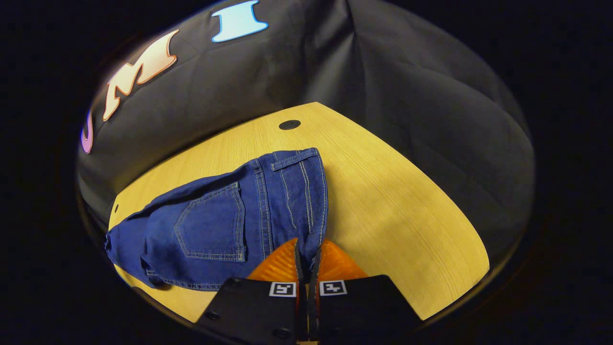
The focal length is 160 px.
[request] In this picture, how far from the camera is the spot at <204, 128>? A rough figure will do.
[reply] 0.41 m
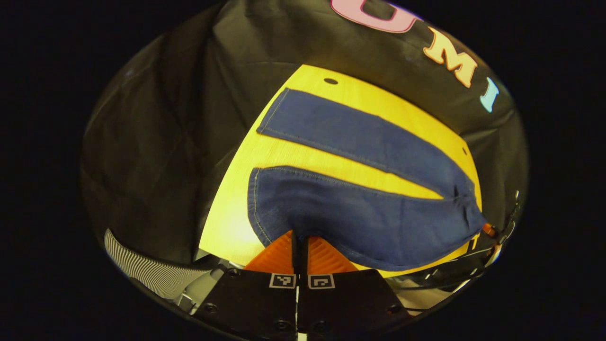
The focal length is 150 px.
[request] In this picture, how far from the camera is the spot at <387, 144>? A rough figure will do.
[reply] 0.34 m
